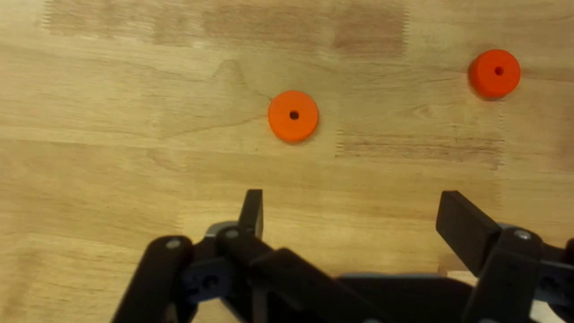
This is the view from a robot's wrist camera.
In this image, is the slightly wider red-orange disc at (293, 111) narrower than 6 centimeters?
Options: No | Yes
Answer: Yes
